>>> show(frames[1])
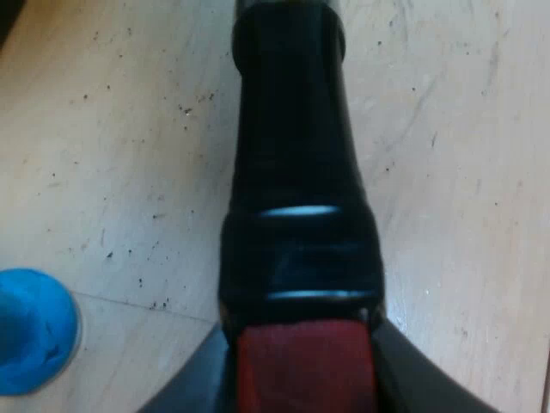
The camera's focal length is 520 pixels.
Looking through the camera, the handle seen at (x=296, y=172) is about 9 cm away.
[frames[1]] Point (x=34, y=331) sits 20 cm from the camera.
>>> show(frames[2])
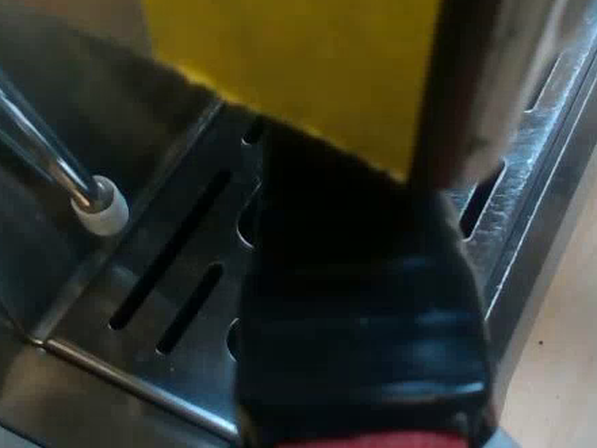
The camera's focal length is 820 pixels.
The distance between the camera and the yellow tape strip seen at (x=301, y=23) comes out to 6 cm.
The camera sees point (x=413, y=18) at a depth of 6 cm.
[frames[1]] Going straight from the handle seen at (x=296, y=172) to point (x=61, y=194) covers 18 cm.
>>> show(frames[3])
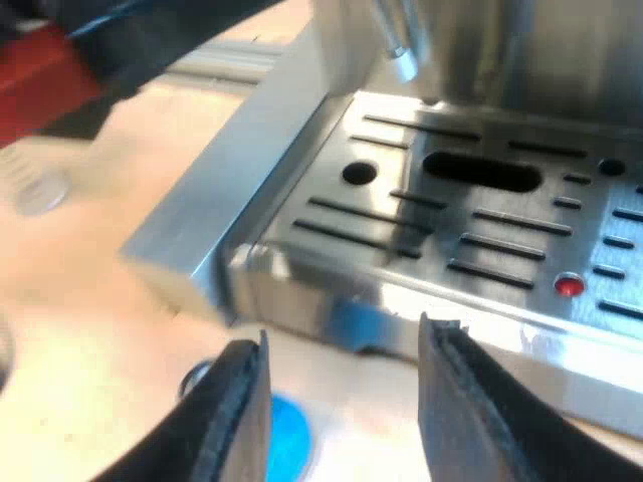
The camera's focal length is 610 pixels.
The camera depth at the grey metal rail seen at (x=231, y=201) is 33 cm.
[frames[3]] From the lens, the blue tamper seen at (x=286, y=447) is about 27 cm away.
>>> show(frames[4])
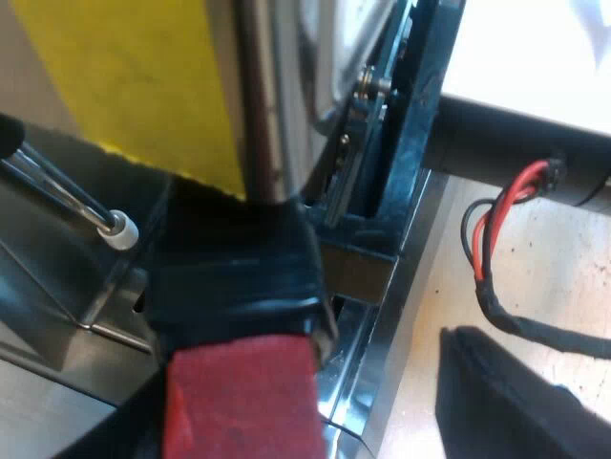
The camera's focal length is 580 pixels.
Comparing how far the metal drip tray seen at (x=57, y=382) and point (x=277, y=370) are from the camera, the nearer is point (x=277, y=370).
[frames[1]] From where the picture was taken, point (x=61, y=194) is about 24 cm away.
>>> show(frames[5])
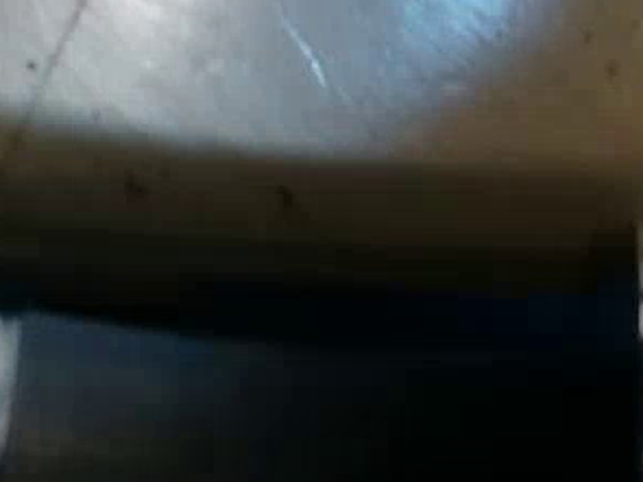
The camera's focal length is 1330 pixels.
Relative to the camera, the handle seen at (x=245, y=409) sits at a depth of 9 cm.
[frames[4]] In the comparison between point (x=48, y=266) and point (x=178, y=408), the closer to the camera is point (x=178, y=408).
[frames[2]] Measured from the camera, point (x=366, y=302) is 9 cm away.
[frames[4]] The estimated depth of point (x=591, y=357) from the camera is 30 cm.
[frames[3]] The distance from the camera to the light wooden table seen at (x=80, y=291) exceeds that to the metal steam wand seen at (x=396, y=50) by 8 cm.
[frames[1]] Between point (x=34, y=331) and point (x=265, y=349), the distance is 15 cm.
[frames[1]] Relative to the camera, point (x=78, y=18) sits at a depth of 27 cm.
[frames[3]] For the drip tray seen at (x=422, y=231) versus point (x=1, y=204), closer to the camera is the drip tray seen at (x=422, y=231).
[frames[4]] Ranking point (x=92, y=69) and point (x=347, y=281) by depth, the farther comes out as point (x=347, y=281).
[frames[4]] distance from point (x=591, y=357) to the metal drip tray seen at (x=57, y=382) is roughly 25 cm
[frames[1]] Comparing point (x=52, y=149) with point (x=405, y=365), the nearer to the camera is point (x=405, y=365).
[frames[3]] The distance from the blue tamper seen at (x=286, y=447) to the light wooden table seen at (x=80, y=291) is 18 cm.
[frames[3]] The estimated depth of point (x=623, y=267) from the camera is 24 cm.
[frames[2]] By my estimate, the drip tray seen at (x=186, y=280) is 25 cm from the camera.
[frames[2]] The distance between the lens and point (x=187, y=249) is 26 cm.
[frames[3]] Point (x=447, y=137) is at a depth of 31 cm.
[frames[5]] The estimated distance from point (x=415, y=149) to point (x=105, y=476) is 3 cm.
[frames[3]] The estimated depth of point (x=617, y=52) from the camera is 26 cm.
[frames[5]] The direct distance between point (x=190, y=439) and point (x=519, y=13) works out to 4 cm.
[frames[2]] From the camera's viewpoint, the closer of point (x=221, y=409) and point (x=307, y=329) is point (x=307, y=329).
